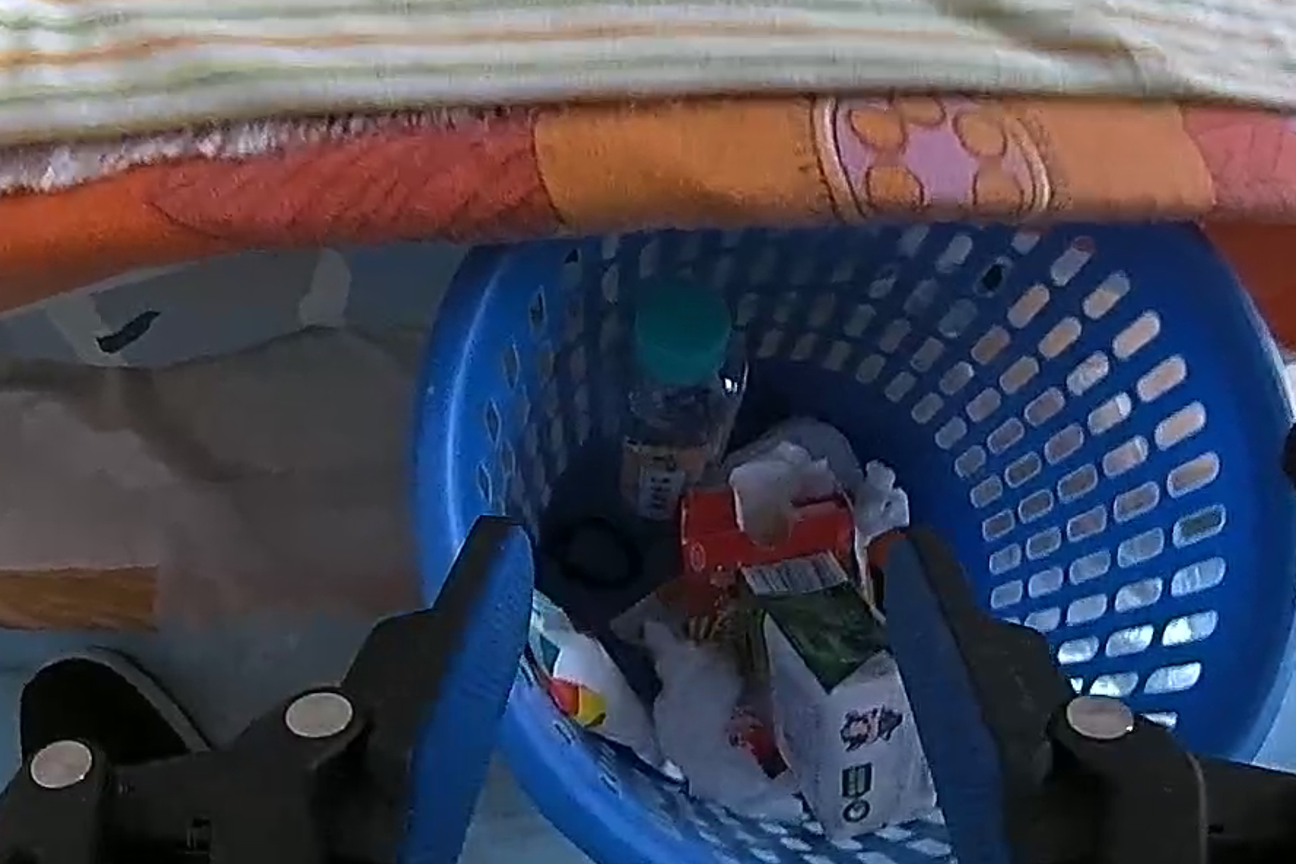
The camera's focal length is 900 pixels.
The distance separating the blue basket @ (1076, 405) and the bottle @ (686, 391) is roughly 15.1 cm.
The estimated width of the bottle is 3.9 cm.
